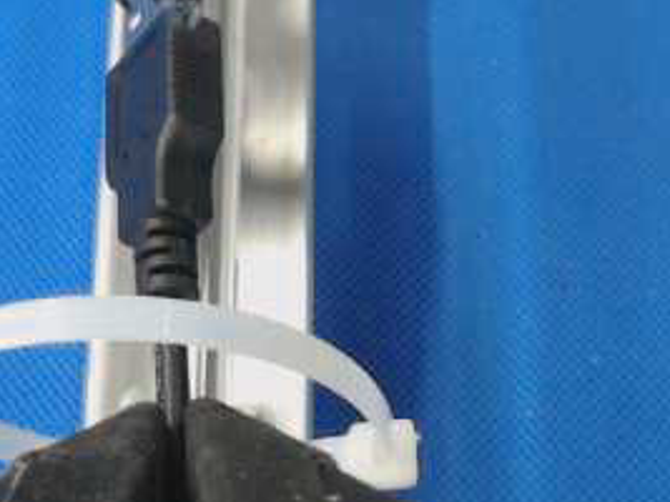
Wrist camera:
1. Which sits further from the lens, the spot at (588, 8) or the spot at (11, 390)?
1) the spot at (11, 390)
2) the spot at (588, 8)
2)
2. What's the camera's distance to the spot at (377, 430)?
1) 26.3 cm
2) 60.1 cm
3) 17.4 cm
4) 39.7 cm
3)
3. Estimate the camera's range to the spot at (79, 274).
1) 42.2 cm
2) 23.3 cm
2)
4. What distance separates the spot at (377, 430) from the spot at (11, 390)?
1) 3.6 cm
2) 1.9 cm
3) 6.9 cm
3)
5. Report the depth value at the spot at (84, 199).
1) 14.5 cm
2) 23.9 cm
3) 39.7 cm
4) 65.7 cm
2)
